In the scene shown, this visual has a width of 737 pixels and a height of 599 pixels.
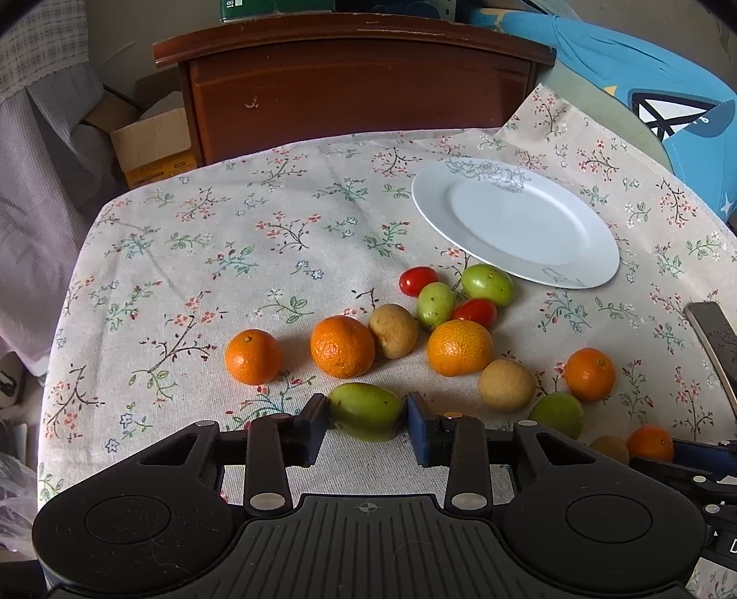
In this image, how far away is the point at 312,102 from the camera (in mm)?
323

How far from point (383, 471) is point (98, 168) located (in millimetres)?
528

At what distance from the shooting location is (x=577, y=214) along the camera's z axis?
0.970 ft

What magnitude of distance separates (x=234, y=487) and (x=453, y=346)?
124 mm

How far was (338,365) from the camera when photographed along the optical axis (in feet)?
0.542

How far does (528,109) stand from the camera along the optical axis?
1.174 ft

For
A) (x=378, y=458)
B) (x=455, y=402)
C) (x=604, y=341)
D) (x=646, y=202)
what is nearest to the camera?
(x=378, y=458)

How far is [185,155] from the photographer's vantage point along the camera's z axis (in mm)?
423

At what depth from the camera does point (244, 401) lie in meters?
0.167

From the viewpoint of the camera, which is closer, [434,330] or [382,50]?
[434,330]

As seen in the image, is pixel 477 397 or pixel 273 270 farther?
pixel 273 270

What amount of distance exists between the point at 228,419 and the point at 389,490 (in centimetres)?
8.6

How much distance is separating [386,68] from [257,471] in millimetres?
400

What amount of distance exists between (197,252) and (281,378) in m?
0.136

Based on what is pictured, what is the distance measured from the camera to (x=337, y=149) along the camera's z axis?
0.348m

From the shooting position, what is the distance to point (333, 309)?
0.696 feet

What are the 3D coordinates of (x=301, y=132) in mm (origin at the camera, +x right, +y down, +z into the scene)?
(-77, -212, 347)

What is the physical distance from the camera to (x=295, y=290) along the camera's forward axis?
0.724 feet

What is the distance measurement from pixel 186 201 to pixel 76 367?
19.7 cm

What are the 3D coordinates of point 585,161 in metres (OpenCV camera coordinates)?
(0.271, -0.197, 0.336)

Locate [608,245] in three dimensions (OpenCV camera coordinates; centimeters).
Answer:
(22.3, -6.8, 25.9)

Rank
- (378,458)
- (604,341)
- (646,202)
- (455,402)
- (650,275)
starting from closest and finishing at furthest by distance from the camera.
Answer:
(378,458), (455,402), (604,341), (650,275), (646,202)

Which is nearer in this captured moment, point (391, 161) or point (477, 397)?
point (477, 397)
